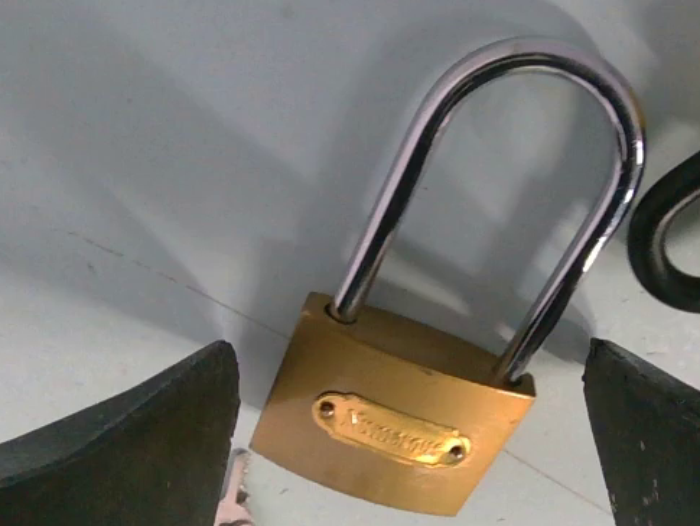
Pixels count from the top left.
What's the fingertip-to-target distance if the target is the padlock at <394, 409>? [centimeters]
1.4 cm

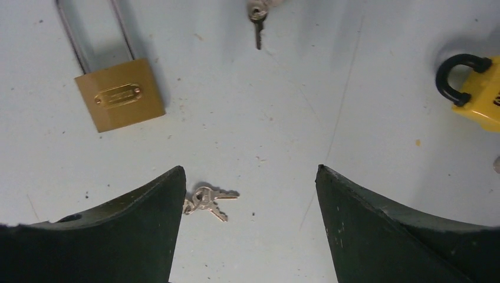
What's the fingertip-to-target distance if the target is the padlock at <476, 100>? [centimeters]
16.7 cm

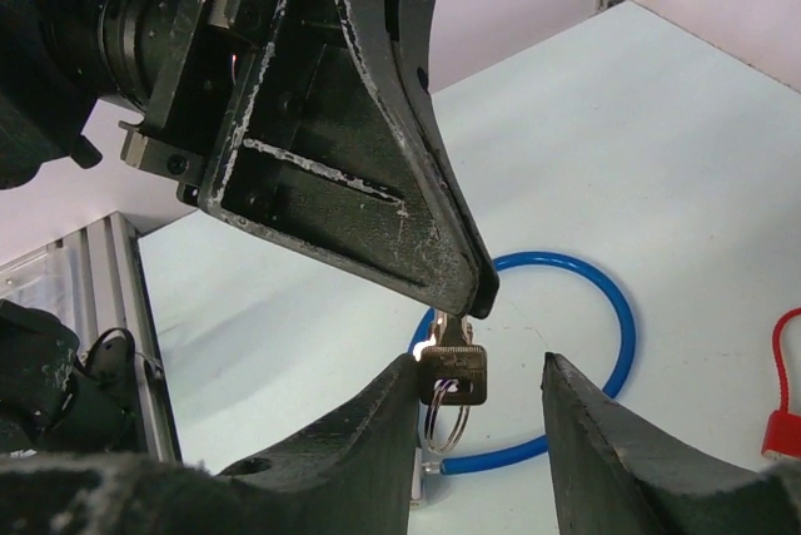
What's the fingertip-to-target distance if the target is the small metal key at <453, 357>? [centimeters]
1.3 cm

